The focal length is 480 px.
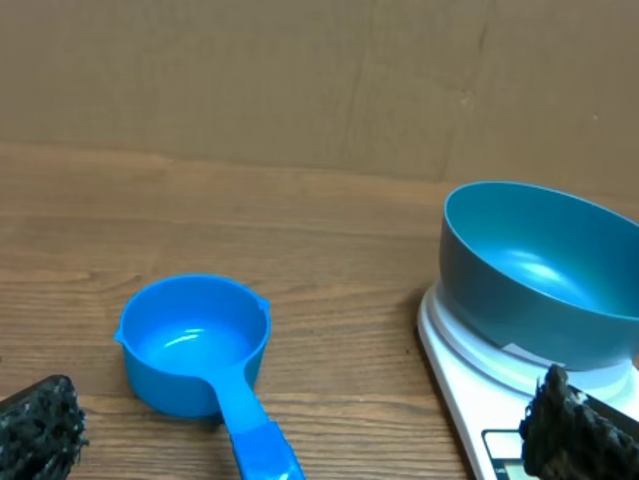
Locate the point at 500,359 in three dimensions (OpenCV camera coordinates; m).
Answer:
(0.116, 0.076, 0.306)

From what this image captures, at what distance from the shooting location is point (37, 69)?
516 mm

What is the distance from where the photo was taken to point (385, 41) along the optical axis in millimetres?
557

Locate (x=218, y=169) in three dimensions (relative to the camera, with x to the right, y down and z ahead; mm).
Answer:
(-122, -86, 573)

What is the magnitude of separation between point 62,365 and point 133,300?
66 millimetres

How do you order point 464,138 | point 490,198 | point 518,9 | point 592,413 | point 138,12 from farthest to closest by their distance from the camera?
1. point 464,138
2. point 518,9
3. point 138,12
4. point 490,198
5. point 592,413

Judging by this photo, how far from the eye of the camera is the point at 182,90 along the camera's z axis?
0.55 meters

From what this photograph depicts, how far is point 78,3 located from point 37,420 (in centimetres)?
53.5

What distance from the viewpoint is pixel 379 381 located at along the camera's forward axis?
1.069 ft

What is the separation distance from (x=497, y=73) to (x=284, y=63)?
10.60 inches

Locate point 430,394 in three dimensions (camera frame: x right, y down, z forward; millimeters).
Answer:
(75, 104, 323)

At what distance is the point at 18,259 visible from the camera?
0.38m

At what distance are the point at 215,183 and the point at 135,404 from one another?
1.009 feet

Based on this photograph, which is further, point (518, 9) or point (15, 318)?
point (518, 9)

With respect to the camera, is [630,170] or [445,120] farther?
[630,170]

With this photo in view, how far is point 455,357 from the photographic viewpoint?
1.063ft

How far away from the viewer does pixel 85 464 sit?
0.24 m

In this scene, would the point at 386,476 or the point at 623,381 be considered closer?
the point at 386,476

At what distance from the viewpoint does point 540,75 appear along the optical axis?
1.987 feet

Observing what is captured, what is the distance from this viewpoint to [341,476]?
26.3 cm

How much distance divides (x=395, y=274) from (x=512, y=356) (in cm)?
15.2

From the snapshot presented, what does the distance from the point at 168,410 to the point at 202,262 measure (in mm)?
165

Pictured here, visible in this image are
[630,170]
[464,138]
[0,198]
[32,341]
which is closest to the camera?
[32,341]
